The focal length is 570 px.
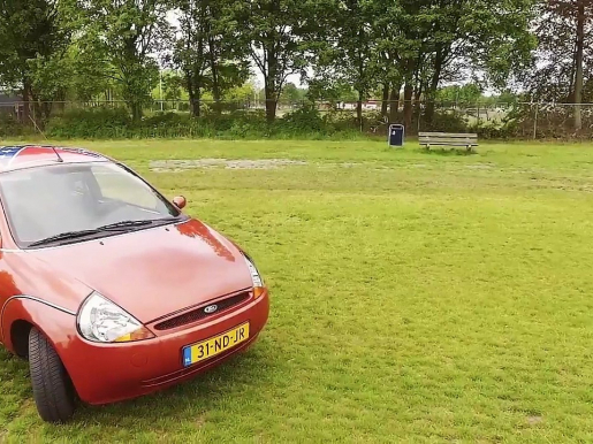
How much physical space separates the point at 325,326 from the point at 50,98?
2706cm

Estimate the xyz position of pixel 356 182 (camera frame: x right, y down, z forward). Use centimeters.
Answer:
(126, -84, 1215)

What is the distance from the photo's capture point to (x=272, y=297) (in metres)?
5.41

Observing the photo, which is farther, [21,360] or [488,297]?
[488,297]

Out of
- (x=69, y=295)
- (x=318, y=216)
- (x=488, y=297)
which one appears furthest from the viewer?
(x=318, y=216)

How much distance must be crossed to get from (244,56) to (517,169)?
15.6 metres

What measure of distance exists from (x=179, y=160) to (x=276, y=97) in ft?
38.6

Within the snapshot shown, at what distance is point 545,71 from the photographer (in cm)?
2758

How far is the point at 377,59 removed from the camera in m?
24.0

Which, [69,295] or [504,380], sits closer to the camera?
[69,295]

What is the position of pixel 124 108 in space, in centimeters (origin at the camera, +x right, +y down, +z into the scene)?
(-798, -527, 2634)

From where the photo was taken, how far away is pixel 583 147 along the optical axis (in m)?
20.8

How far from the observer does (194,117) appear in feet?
85.7

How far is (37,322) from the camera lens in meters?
3.15

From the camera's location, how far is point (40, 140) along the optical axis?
80.4 feet

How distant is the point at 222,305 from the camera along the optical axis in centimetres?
348

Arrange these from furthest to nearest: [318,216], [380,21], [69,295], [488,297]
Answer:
[380,21], [318,216], [488,297], [69,295]

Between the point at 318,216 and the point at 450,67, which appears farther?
the point at 450,67

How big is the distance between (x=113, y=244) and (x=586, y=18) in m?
26.2

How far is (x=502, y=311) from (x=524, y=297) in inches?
18.7

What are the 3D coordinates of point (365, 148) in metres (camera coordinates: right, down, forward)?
(2.27, -2.40, 18.87)

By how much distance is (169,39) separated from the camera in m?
26.9

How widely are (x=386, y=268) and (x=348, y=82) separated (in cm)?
2044
